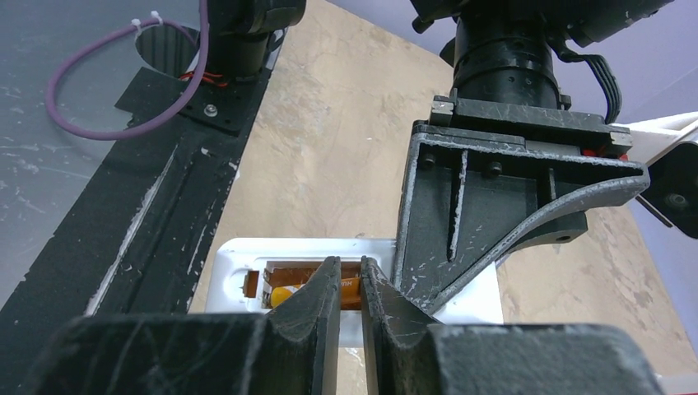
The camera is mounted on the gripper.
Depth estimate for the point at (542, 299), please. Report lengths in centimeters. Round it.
45 centimeters.

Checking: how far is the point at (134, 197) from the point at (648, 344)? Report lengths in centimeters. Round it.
I get 66 centimeters.

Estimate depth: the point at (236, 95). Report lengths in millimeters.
That's 407 millimeters.

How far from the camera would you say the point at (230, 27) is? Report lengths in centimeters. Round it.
It's roughly 35 centimeters from the lens.

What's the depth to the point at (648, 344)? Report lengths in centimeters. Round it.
Approximately 50 centimeters.

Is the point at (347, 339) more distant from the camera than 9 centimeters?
Yes

